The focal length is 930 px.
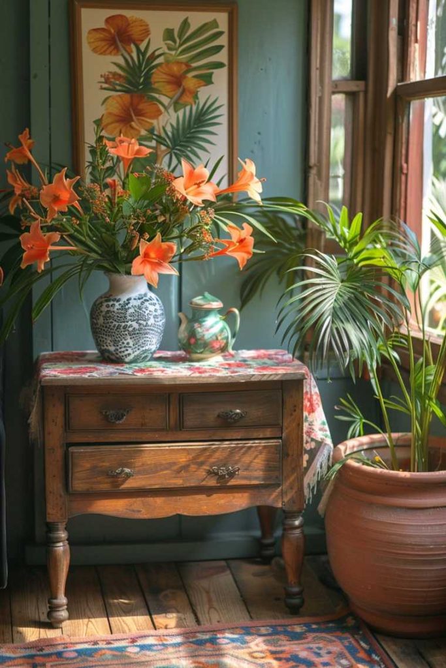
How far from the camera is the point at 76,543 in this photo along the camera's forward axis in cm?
340

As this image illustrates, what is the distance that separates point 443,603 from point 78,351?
142cm

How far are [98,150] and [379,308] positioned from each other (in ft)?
3.21

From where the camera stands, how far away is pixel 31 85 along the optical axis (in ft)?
10.3

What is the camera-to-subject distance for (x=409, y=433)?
10.3 ft

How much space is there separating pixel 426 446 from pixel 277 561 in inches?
33.0

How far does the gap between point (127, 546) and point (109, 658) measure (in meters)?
0.72

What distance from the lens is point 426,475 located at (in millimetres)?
2715

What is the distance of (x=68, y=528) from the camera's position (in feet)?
11.0

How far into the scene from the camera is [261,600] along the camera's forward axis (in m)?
3.10

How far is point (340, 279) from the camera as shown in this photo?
2.88 m

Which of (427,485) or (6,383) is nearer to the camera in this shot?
(427,485)

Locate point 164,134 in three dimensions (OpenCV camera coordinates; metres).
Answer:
(-0.20, -0.69, 3.24)

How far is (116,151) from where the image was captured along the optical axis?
2.76 meters

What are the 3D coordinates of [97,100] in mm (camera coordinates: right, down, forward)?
(-428, -798, 3180)

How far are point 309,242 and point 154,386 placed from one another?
0.90 m

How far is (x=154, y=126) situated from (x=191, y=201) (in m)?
0.61

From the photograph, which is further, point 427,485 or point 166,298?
point 166,298

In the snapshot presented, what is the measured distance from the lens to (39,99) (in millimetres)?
3160

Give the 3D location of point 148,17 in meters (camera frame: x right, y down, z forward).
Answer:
(-0.25, -1.08, 3.17)

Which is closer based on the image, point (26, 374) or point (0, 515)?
point (0, 515)
